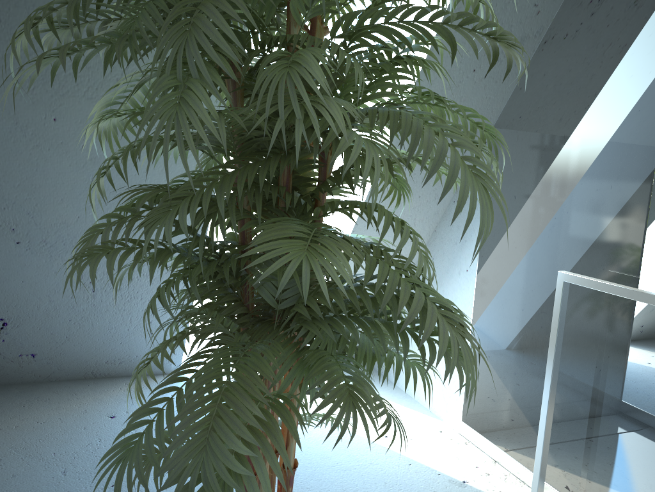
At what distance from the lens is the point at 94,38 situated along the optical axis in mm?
911

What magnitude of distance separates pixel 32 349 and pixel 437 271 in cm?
194

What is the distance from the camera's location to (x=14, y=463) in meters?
2.08

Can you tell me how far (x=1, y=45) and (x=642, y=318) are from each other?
6.80 feet

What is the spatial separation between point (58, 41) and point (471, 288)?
6.16 feet

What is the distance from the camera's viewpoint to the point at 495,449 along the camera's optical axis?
2.34 metres

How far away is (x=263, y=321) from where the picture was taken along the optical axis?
122cm

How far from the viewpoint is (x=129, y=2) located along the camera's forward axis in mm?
1034

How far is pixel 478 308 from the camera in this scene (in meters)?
2.46

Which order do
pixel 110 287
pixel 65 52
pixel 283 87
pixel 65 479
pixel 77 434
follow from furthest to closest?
pixel 110 287, pixel 77 434, pixel 65 479, pixel 65 52, pixel 283 87

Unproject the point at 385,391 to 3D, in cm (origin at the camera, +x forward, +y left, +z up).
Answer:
(301, -31, -77)

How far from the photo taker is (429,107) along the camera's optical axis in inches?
50.1

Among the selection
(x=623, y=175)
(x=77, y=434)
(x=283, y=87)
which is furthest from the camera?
(x=77, y=434)

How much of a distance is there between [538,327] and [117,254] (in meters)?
1.65

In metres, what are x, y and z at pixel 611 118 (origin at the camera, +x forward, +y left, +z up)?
(1.85, -0.92, 0.41)

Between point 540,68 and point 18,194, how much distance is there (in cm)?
197

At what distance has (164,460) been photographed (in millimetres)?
1183

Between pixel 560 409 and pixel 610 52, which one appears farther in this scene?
pixel 560 409

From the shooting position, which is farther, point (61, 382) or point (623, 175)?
point (61, 382)

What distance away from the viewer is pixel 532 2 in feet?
6.62

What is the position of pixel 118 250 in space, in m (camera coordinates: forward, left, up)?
(1.01, 0.37, -0.01)

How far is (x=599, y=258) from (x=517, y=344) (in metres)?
0.52

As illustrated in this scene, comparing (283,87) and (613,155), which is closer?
(283,87)
